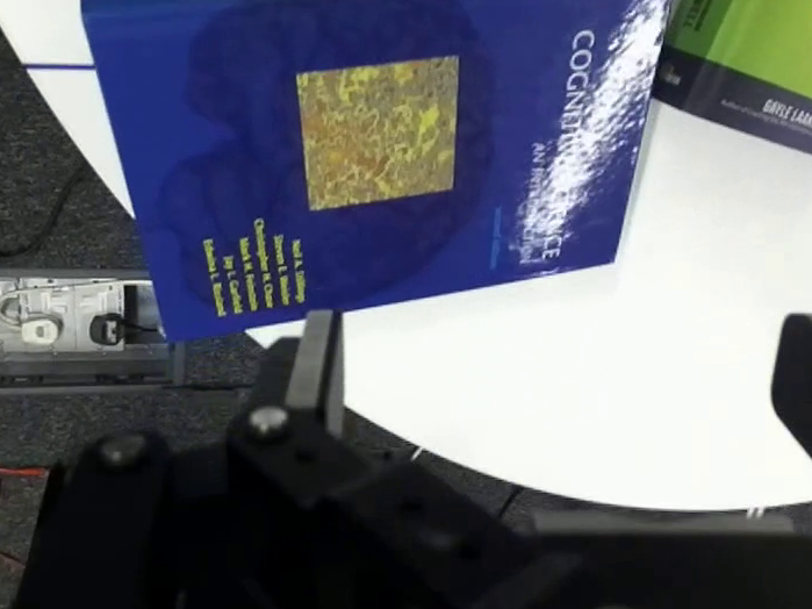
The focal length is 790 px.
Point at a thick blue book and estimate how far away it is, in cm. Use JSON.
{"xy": [379, 107], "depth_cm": 36.2}
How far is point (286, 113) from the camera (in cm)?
35.3
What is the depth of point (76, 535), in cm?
9.0
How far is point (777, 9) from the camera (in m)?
0.416
